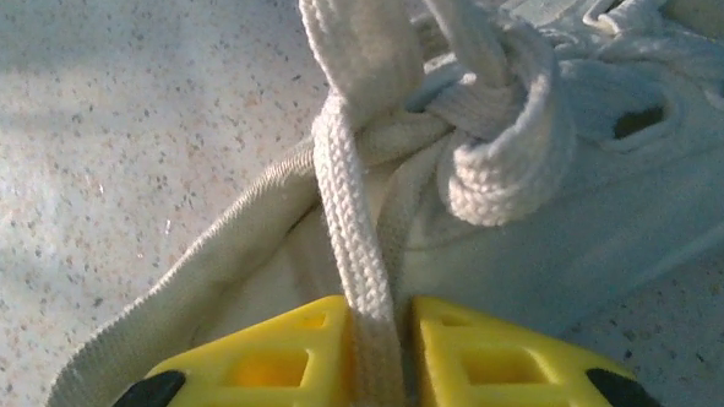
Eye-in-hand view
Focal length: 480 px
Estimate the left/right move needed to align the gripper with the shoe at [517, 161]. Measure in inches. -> right 0.7
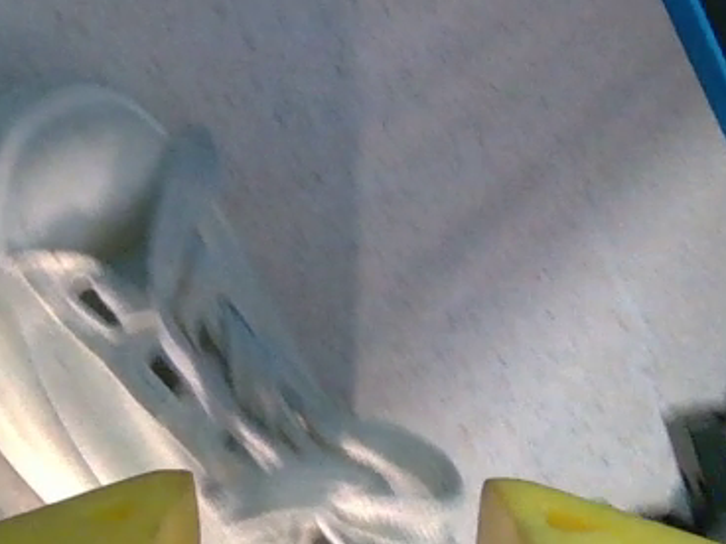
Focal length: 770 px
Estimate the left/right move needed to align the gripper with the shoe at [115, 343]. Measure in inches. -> left 2.6
